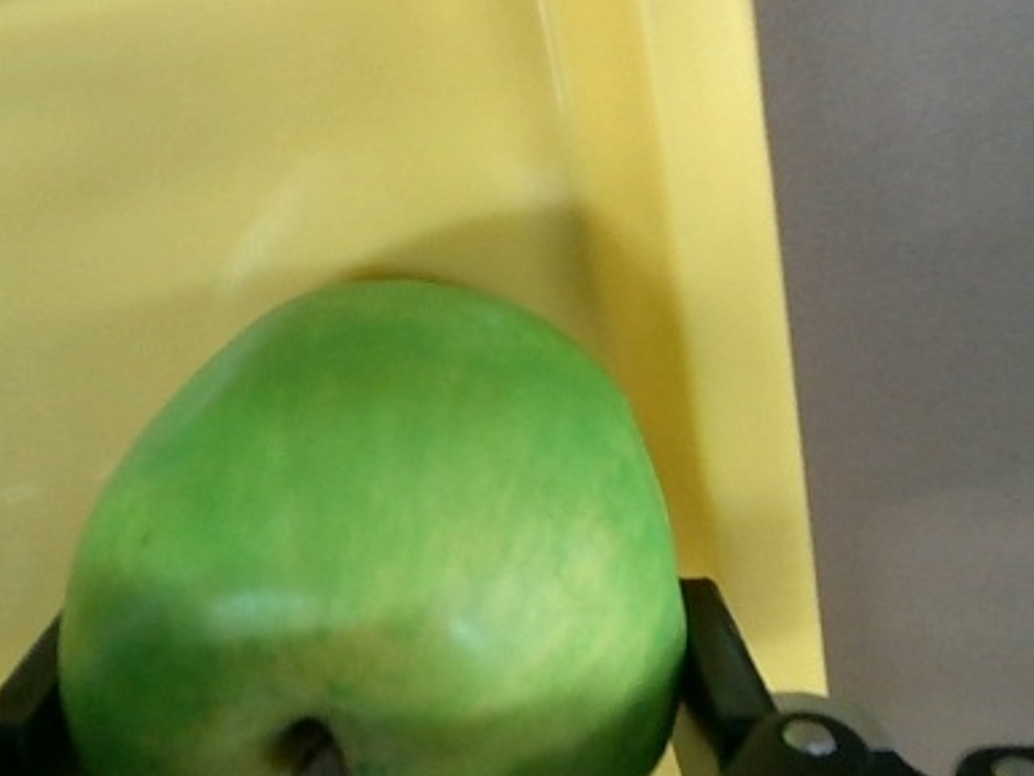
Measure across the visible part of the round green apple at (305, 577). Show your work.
True size ≈ 7.2 cm
Opposite edges: (71, 577), (677, 577)
Size in the image = 677 - 71 = 606 px
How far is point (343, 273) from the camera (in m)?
0.17
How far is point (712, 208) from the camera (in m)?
0.14
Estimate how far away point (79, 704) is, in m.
0.12
